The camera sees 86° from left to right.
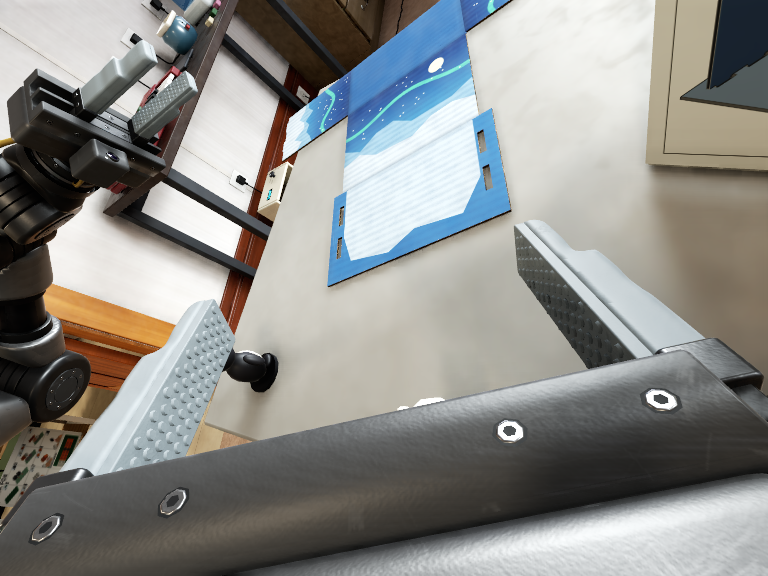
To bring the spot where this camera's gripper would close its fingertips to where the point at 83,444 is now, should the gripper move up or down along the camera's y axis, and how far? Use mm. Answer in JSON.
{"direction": "down", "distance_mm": 38}

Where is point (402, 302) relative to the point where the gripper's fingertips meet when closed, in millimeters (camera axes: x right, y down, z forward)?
(21, 13, 174)

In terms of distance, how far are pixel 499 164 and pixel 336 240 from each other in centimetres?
17.4

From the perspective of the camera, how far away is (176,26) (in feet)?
5.109

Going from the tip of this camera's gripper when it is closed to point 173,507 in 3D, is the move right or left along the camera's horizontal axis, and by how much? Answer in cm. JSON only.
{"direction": "left", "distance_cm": 2.4}

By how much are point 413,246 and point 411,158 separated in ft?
0.330

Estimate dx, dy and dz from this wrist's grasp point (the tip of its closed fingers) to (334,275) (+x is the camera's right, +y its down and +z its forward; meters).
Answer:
(-0.041, -0.011, 0.239)

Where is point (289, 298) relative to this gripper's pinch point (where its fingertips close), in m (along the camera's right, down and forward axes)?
(-0.092, 0.012, 0.276)

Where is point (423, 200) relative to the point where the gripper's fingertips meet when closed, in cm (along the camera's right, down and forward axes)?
(4.1, -7.5, 20.2)

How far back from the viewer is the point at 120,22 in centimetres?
164.3

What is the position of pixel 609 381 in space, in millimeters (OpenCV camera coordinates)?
(33, 14, 61)

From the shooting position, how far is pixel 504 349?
25.7cm

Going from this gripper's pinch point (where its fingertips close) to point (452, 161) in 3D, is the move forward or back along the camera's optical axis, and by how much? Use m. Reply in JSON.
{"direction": "forward", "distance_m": 0.198}

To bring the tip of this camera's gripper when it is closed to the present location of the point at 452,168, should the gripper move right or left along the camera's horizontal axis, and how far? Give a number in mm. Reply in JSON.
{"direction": "right", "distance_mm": 65}

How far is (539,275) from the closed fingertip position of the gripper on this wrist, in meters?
0.061

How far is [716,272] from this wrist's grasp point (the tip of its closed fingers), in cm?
17.9

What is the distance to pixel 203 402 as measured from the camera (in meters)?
0.129

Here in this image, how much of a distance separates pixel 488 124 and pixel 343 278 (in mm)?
183

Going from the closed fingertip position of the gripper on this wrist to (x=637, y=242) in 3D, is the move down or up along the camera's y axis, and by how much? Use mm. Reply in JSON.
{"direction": "up", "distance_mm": 25}

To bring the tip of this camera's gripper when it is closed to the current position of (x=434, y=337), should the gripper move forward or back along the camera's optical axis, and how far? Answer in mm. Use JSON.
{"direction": "forward", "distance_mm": 141}
